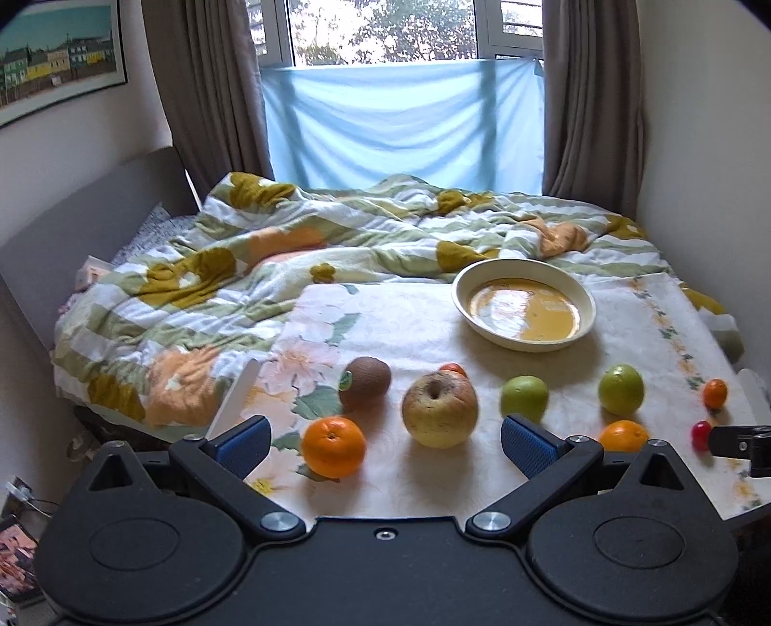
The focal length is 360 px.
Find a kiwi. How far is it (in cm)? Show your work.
Position in the image: (365, 383)
Opposite edges: (338, 390), (391, 376)
Apparent size = √((391 − 338)² + (390 − 376)²) = 55 px
Real size ≈ 5.4 cm
Distance from the camera = focal length × real size ÷ apparent size = 360 × 5.4 ÷ 55 = 35.3 cm
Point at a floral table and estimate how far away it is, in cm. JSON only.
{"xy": [424, 318], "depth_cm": 47.1}
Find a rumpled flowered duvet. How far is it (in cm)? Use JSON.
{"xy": [251, 270], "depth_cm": 99.0}
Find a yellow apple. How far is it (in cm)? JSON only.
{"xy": [440, 410], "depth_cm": 28.8}
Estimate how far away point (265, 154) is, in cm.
139.3
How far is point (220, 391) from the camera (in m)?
0.668
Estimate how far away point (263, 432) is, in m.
0.133
